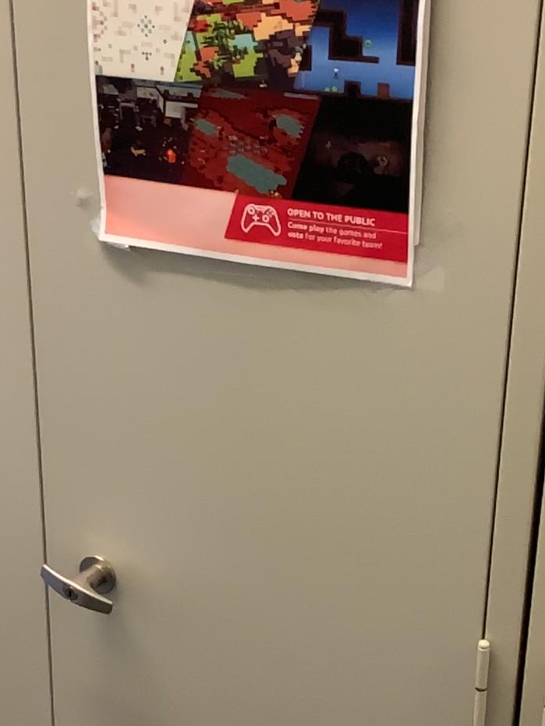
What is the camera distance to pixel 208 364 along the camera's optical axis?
1.11 metres

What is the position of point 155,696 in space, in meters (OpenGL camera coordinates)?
(-0.12, -0.34, -1.26)

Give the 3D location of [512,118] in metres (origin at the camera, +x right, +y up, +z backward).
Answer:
(0.18, 0.18, -0.92)

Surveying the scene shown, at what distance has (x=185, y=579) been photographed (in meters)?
1.20

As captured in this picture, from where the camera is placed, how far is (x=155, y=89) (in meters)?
1.05

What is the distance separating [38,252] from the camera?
1168 mm

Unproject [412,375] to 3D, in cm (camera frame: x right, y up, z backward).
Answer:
(12, -1, -102)

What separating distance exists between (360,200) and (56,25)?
0.31m

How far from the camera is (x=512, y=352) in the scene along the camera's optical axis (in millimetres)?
973

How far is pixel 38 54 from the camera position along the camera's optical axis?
111 centimetres

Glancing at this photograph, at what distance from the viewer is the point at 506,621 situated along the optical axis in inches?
41.1

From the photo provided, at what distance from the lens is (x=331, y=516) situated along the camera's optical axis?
1.10 meters

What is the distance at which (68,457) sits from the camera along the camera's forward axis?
123 centimetres
